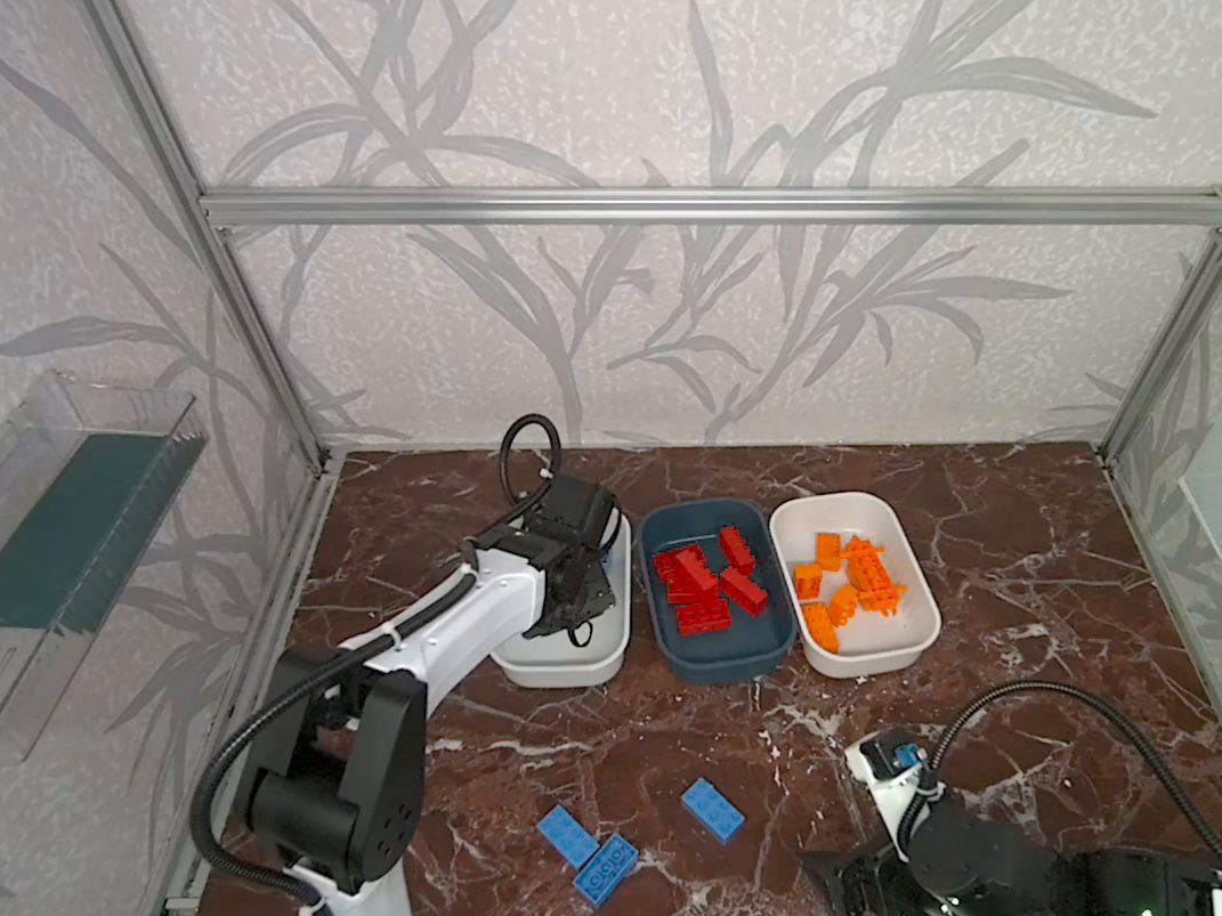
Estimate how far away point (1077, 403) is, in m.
1.218
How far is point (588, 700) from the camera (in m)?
0.975
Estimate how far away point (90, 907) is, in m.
0.816
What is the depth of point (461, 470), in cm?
121.0
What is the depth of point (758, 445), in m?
1.239
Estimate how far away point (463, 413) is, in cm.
122.5
